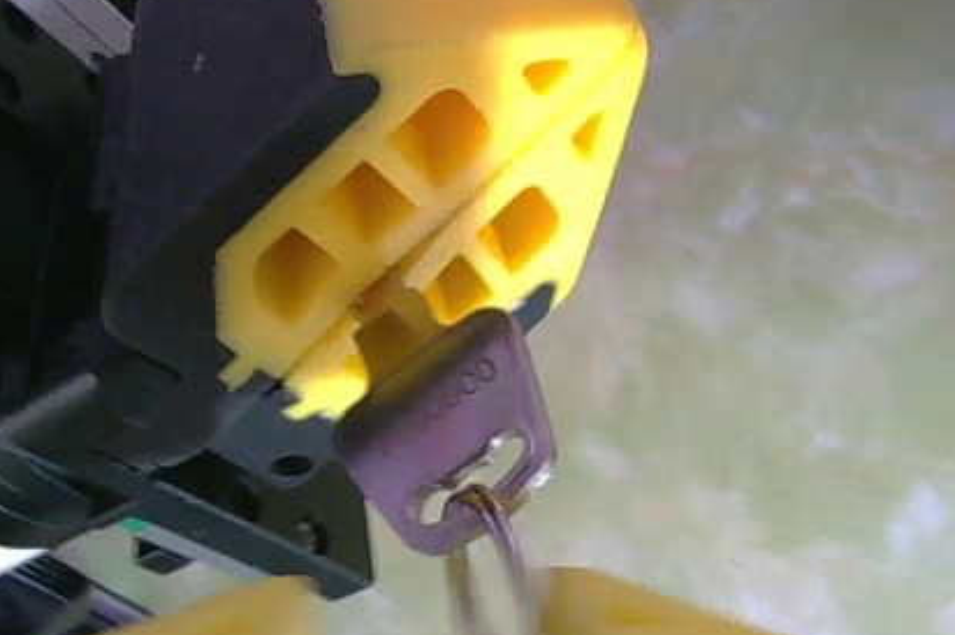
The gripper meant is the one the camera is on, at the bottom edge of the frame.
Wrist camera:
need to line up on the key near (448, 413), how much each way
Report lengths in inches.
right by 0.1 inches, then up by 0.7 inches
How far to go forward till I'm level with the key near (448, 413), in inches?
0.4 inches
